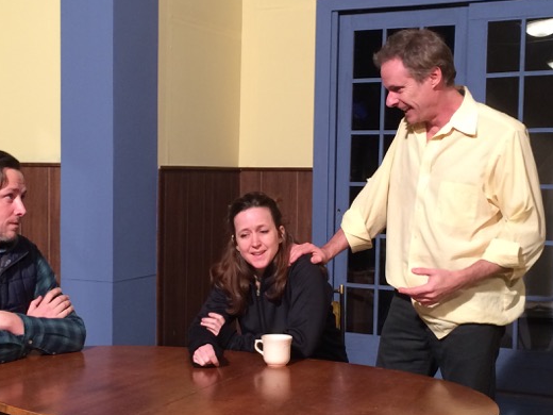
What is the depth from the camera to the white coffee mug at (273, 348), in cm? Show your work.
Edges: (254, 347), (291, 347)
Actual size across the view: about 10.4 cm
Apparent size = 291 - 254 = 37 px
Focal length: about 890 px
Depth = focal length * actual size / apparent size = 890 * 10.4 / 37 = 250.2 cm
